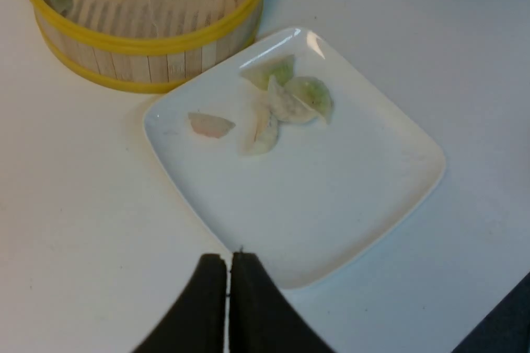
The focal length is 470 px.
> Let me know the depth of the white dumpling at [288, 108]. Say it as you would aloud.
Fifty centimetres.
> To pick up the plate at [299, 204], how wide is it across? Say it as you would aloud.
Twenty-four centimetres.
> The pale pleated crescent dumpling at [278, 67] and the basket at [137, 43]: which is further from the camera?
The pale pleated crescent dumpling.
